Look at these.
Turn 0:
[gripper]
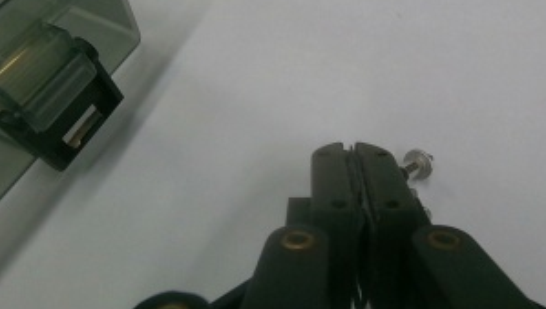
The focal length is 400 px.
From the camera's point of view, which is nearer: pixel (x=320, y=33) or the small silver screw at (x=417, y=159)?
small silver screw at (x=417, y=159)
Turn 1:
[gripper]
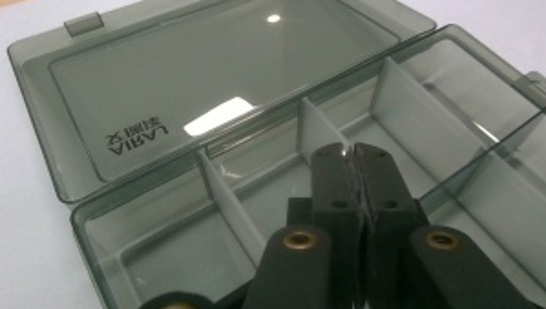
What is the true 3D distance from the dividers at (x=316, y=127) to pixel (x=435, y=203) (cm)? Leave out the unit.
6.1
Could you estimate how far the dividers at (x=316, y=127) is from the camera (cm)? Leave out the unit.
17.0
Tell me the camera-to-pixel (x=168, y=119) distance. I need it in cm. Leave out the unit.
21.0
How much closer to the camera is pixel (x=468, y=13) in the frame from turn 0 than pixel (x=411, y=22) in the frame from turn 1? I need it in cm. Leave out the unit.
7.6
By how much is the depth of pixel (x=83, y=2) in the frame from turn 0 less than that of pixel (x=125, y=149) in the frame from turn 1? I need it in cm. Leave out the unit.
8.1
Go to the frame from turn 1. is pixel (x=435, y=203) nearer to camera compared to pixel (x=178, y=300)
No
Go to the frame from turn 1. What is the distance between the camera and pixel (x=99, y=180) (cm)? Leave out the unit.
18.0
